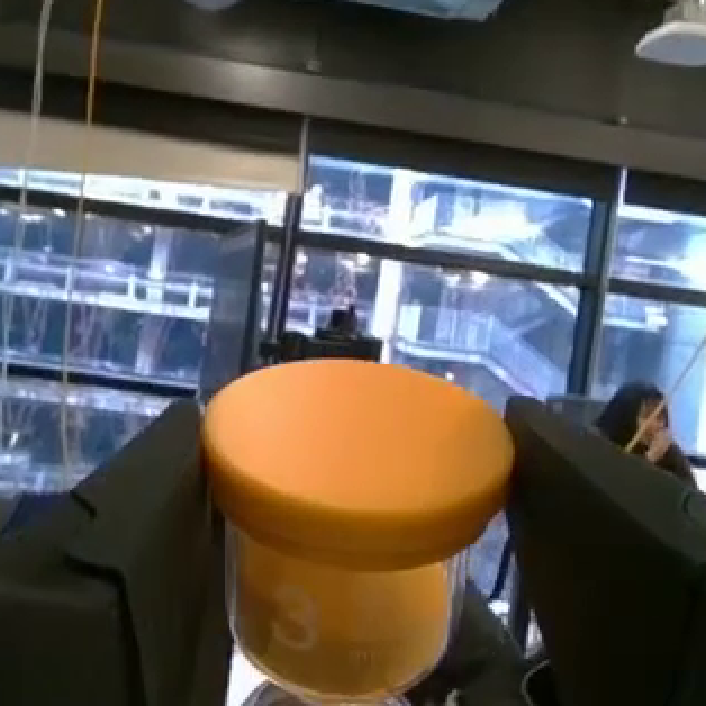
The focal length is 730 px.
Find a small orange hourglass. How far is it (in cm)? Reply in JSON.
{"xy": [358, 450], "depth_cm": 9.9}
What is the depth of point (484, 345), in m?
3.769
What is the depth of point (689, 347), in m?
3.803
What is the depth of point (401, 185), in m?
3.759
